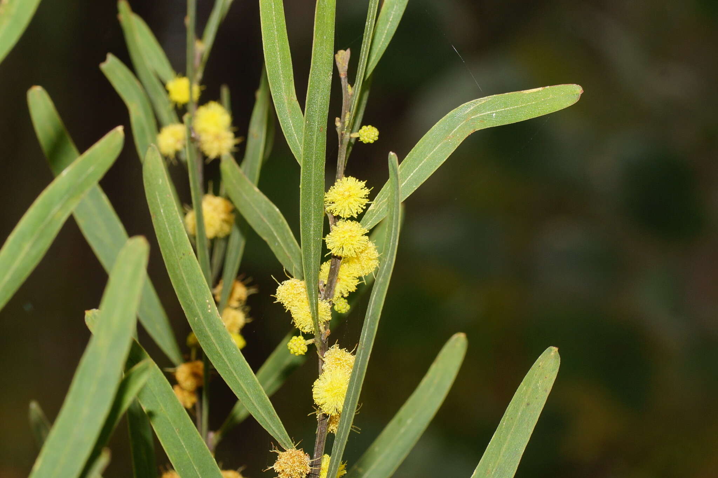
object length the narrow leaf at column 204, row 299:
5 cm
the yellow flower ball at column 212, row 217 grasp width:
1 cm
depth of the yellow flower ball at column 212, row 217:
15 cm
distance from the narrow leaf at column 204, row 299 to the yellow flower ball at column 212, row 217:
5 cm
